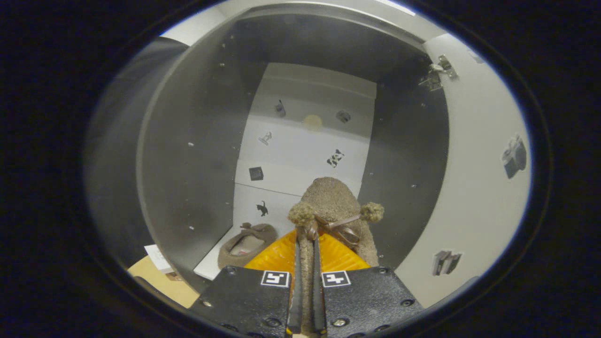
Which would the camera see as farther away: the spot at (420, 211) or the spot at (367, 159)?

The spot at (367, 159), it's more distant.

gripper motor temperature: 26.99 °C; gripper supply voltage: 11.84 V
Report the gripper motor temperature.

26.99 °C

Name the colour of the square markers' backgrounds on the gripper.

white

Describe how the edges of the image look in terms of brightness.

very dark, nearly black

How far back is the spot at (278, 134) relative to the spot at (188, 155), as seen by the camera?

199 mm farther.

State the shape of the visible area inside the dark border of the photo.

roughly oval

